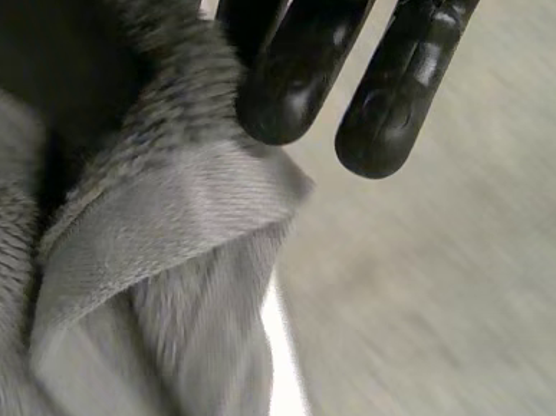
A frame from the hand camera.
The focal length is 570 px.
the point at [526, 322] range from camera (cm) = 61.7
estimated depth of the point at [372, 393] (cm) = 65.8
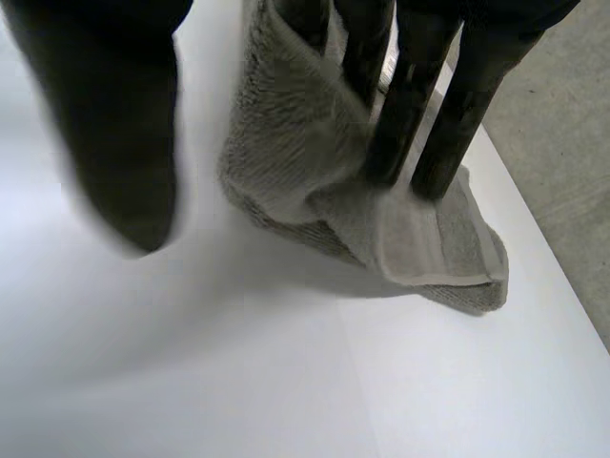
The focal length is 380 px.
the point at [538, 223] range from camera (cm) = 65.9
estimated depth of the point at [139, 441] (cm) = 16.9
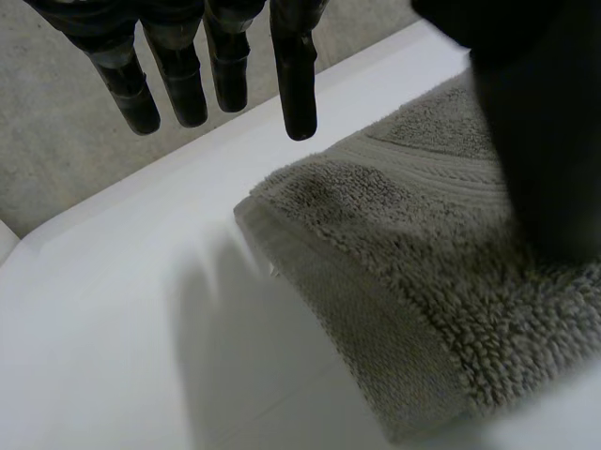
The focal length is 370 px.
the point at [135, 245] range from camera (cm) = 28.9
estimated depth of the point at [224, 206] (cm) = 27.7
